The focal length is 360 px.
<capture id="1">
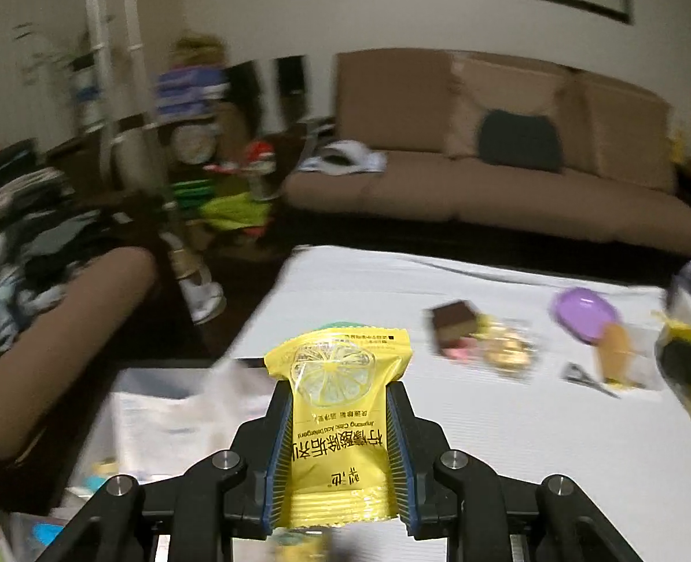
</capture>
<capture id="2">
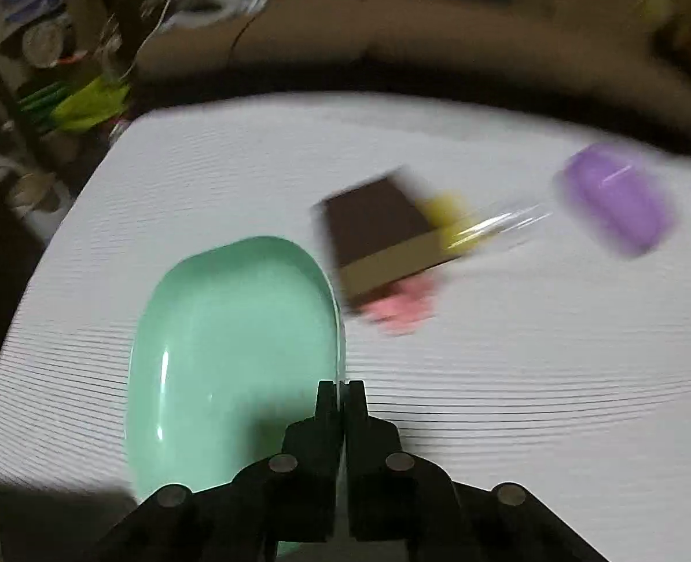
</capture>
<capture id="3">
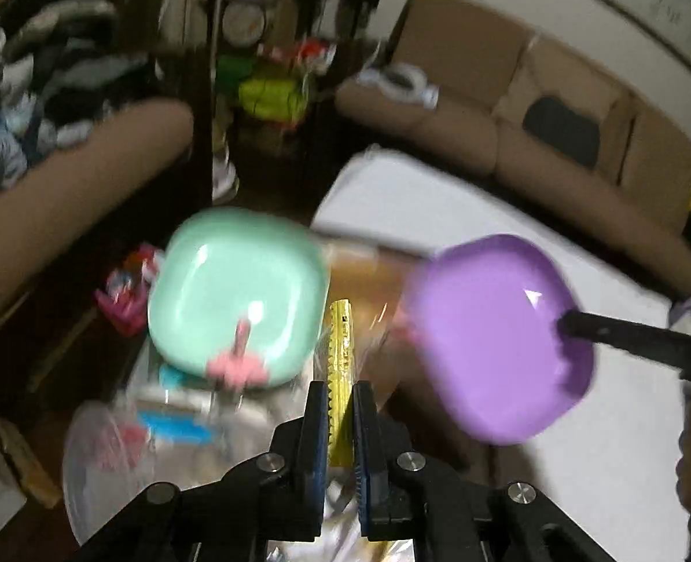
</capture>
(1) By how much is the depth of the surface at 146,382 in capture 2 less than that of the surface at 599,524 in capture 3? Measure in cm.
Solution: 11.8 centimeters.
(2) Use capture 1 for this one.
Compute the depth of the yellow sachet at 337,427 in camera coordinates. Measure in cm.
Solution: Roughly 10.5 centimeters.
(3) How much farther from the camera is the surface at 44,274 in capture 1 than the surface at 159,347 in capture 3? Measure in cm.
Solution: 44.4 centimeters.
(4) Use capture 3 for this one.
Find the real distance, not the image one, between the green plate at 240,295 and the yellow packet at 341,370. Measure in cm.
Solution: Roughly 18.8 centimeters.
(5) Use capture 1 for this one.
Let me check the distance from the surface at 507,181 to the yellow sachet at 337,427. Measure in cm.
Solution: Roughly 133.5 centimeters.
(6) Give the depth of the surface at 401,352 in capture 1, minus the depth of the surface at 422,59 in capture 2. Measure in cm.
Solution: -59.2 centimeters.
